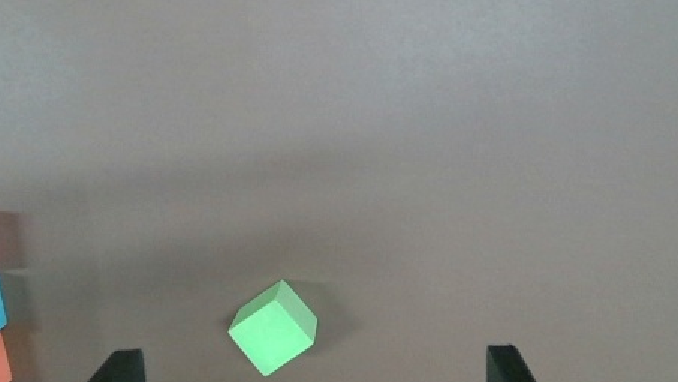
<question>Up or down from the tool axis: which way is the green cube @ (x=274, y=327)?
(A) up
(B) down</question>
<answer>B</answer>
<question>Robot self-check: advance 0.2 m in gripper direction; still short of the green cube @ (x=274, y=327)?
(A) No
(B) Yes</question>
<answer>B</answer>
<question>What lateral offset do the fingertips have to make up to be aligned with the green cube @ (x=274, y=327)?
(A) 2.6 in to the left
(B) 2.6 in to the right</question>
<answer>A</answer>
